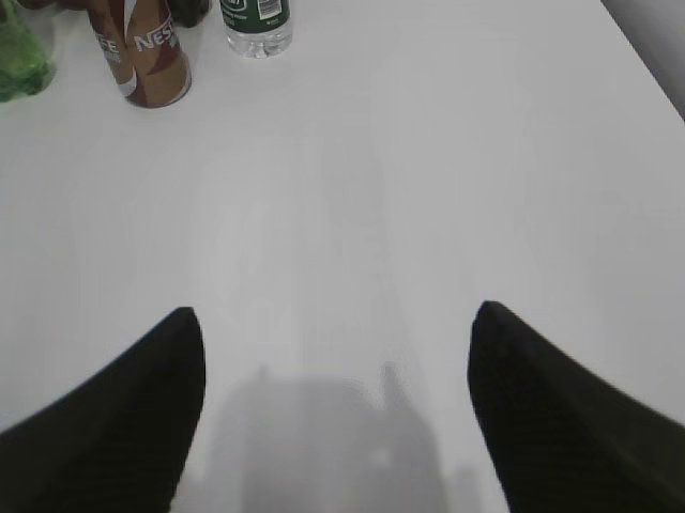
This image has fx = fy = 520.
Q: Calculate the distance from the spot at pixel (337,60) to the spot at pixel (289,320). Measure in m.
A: ~0.246 meters
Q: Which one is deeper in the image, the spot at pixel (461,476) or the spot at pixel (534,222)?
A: The spot at pixel (534,222) lies farther out.
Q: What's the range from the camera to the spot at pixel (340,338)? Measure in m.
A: It's 0.308 meters away.
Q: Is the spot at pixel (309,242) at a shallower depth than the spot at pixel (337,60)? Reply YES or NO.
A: YES
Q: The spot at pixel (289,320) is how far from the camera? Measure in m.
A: Around 0.315 meters.
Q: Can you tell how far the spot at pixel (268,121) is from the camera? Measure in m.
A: Its depth is about 0.412 meters.
